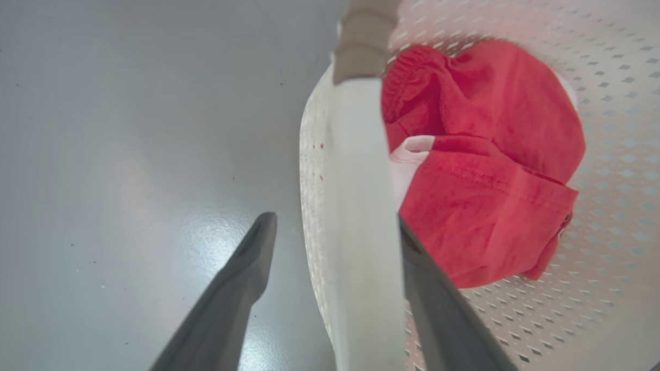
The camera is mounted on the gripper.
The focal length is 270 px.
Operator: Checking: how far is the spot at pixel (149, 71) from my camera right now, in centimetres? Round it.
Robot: 14 centimetres
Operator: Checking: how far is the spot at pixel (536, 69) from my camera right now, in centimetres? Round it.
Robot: 15 centimetres
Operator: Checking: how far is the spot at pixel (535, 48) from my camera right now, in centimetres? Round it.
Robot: 16 centimetres
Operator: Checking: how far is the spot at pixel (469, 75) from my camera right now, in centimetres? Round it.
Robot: 14 centimetres
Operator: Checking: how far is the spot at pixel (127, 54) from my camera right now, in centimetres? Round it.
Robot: 14 centimetres
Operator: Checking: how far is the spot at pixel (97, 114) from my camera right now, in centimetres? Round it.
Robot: 14 centimetres
